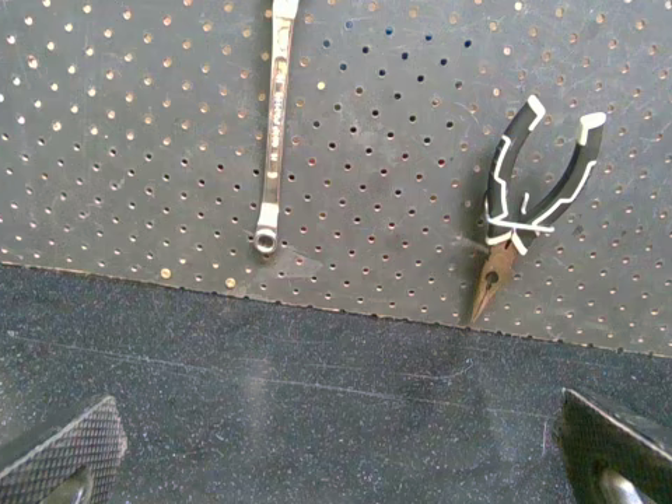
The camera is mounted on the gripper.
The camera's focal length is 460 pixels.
Identify whether the silver wrench is left or right of the gripper in the image.
Answer: left
For alignment with the pliers @ 517,224, what lateral step should the arm take? (Unit: m)
Answer: right 0.111 metres
How far sideways must you move the gripper to be aligned with the grey perforated pegboard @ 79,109? (Unit: m)
Answer: left 0.193 metres
